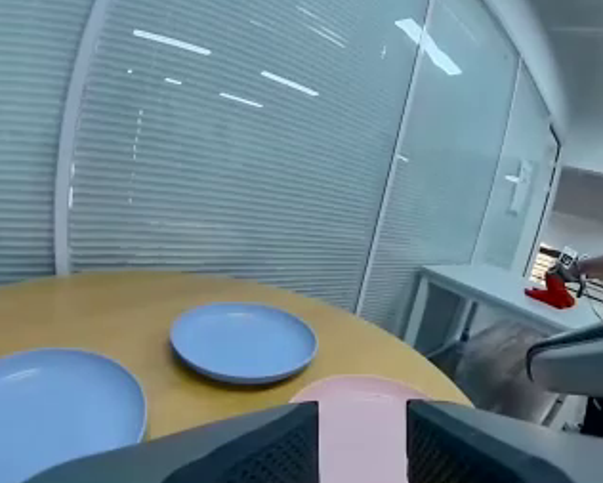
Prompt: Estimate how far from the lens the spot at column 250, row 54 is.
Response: 82.1 cm

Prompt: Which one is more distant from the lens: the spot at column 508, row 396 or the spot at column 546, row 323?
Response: the spot at column 508, row 396

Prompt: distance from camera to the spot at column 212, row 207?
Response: 89.1 cm

